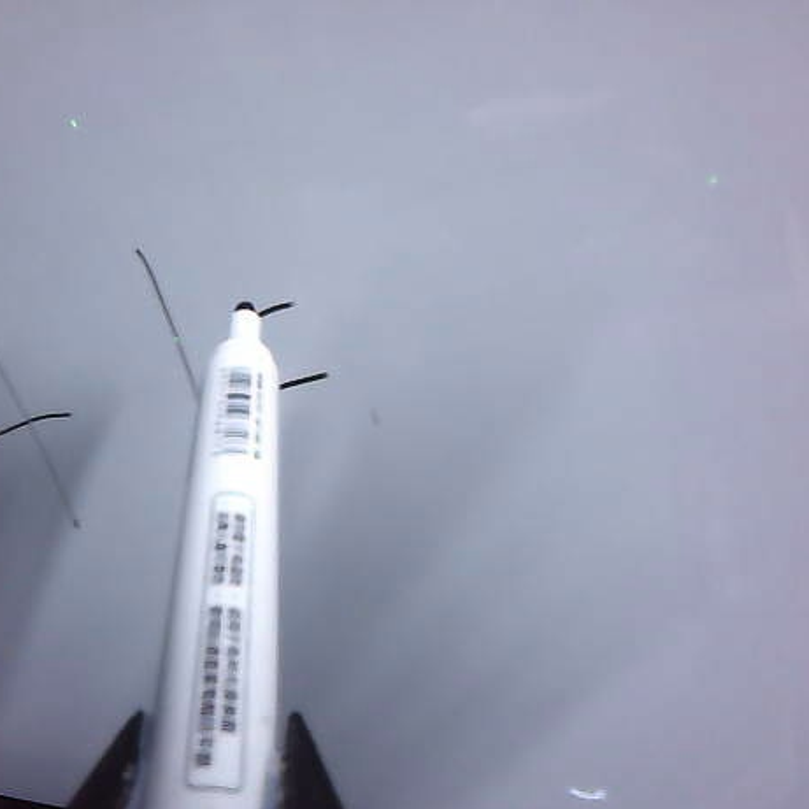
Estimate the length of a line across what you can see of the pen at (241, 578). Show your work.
Real size ~ 1.4 cm
Edges: (177, 570), (278, 583)
Size in the image = sqrt((278 - 177)**2 + (583 - 570)**2) = 102 px
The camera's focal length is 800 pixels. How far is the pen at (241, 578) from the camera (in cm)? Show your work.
Distance from the camera = focal length * real size / size in the image = 800 * 1.4 / 102 = 11.0 cm
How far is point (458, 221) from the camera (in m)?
0.241
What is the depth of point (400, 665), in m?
0.348
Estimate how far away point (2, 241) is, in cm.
31.8
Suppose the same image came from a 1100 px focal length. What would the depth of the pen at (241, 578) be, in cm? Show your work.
Distance from the camera = focal length * real size / size in the image = 1100 * 1.4 / 102 = 15.1 cm
